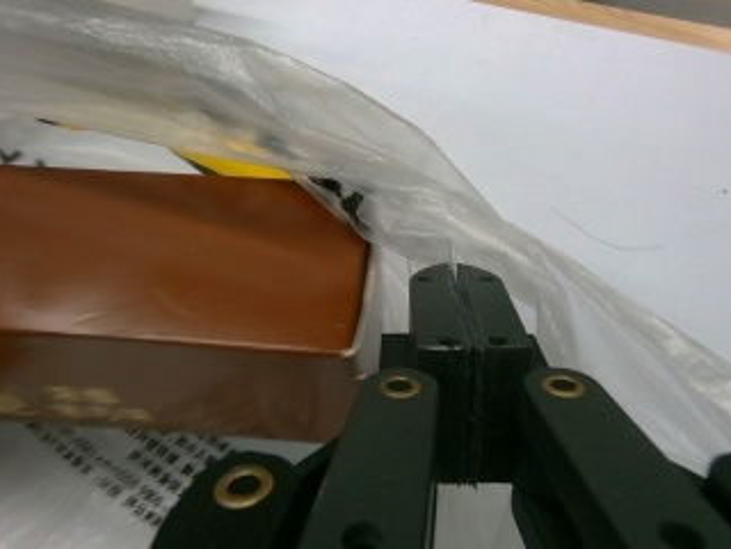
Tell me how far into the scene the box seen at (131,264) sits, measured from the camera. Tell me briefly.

12 cm, roughly.

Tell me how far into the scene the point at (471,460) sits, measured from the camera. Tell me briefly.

8 cm, roughly.

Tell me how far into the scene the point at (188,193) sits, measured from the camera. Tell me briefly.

14 cm, roughly.

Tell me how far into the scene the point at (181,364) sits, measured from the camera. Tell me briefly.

10 cm, roughly.

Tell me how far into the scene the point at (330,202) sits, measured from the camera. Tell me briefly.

14 cm, roughly.

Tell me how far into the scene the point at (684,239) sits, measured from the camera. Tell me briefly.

20 cm, roughly.

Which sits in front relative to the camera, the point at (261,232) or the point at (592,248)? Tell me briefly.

The point at (261,232), it seems.

